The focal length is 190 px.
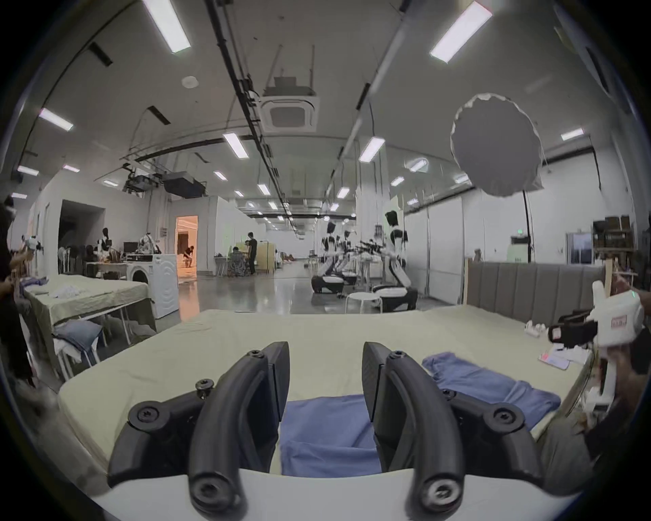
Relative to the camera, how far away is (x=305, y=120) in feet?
9.503

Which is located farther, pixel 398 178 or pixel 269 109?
pixel 398 178

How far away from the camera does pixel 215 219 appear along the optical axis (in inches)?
253.76

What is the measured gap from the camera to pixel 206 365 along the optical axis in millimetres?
506

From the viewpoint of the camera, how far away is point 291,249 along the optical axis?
8191 millimetres

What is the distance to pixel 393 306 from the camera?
2.697 meters

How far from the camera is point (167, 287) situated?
6.693 ft

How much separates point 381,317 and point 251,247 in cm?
674.9

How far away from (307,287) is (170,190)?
601.1 cm

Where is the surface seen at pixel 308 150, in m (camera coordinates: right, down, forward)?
(-0.679, -4.461, 6.875)

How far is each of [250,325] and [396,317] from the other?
2.839ft

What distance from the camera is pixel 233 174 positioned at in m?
7.775

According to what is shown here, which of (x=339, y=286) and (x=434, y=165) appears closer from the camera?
(x=339, y=286)

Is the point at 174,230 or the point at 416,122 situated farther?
the point at 174,230

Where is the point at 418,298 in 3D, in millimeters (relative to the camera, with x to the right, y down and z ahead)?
(1855, 749, 3501)

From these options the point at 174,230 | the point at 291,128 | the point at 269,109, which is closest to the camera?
the point at 269,109

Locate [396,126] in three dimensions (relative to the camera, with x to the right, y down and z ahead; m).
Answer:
(2.369, -4.530, 5.124)

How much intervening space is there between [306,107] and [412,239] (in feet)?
11.519

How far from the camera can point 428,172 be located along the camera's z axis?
7.633 metres

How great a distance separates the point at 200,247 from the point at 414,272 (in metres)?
7.255

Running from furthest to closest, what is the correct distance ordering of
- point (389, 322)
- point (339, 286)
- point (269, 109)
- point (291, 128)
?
point (339, 286) > point (291, 128) > point (269, 109) > point (389, 322)

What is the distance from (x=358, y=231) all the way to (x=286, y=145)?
4399mm

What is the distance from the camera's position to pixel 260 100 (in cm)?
222.1
